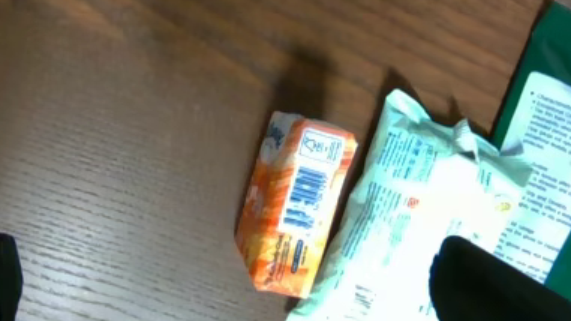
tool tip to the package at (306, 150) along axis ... 101 mm
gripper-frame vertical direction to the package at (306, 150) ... down
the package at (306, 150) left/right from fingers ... right by 35 mm
